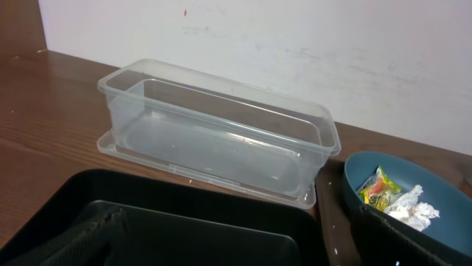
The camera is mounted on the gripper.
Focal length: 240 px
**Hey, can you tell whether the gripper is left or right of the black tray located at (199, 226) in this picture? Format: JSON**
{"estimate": "right"}

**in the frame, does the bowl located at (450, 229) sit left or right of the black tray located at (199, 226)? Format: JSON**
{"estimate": "right"}

